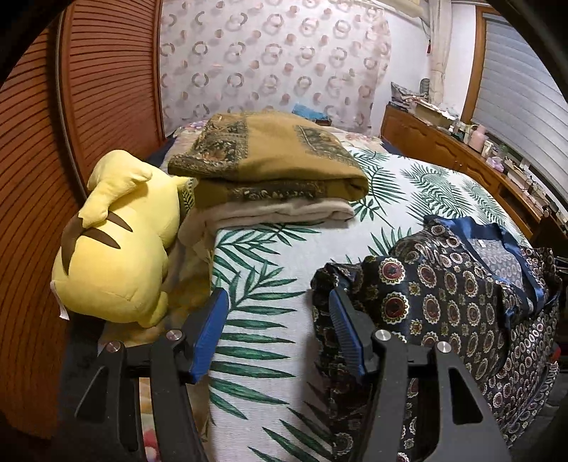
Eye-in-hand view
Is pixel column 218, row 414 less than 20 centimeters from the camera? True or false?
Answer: true
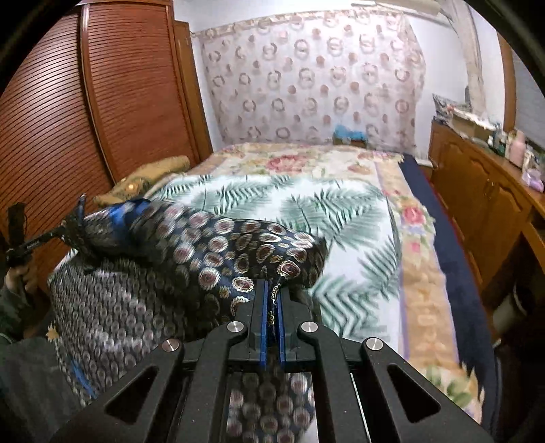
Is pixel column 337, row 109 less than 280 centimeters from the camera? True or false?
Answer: true
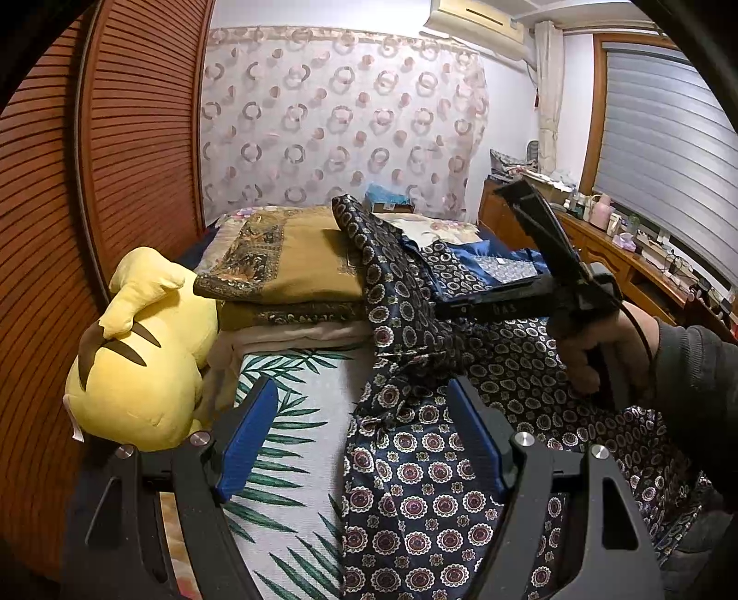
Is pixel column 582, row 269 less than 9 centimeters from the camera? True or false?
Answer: false
